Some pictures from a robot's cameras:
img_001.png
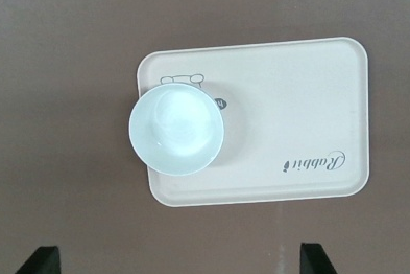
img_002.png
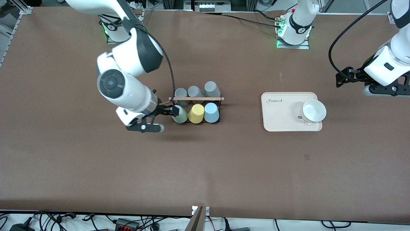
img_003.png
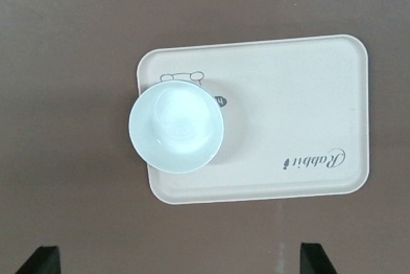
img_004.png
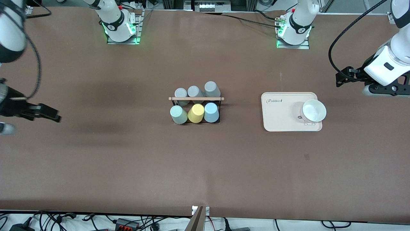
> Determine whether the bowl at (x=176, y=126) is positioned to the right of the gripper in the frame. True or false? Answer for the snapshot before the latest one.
false
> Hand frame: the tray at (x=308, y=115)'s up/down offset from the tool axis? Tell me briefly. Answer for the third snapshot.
0.5 cm up.
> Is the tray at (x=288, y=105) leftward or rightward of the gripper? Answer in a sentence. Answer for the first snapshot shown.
Pretty sure it's right.
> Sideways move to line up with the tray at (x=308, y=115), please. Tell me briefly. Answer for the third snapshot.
About 14.6 cm to the right, I think.
